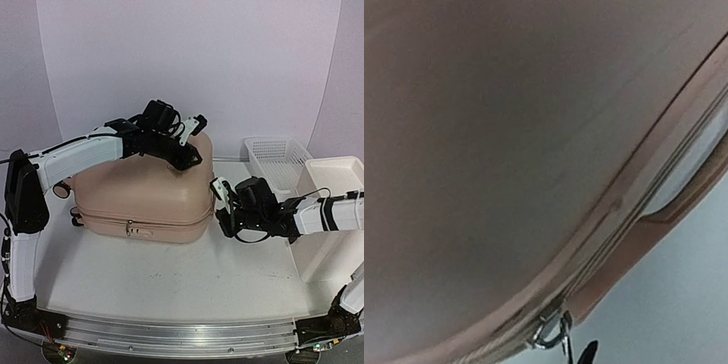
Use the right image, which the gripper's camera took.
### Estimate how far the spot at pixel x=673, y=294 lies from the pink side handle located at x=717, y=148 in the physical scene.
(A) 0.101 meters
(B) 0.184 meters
(A) 0.101 meters

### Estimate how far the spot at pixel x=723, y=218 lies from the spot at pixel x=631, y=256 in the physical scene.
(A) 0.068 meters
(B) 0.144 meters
(A) 0.068 meters

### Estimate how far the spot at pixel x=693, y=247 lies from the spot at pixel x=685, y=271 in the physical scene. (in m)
0.016 meters

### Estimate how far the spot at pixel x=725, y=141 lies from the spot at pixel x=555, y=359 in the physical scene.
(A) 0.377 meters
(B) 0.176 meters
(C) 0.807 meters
(B) 0.176 meters

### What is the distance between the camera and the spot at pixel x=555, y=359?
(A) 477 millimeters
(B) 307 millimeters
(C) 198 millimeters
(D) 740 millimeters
(C) 198 millimeters

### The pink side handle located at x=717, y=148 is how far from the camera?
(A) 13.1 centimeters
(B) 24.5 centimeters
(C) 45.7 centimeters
(B) 24.5 centimeters

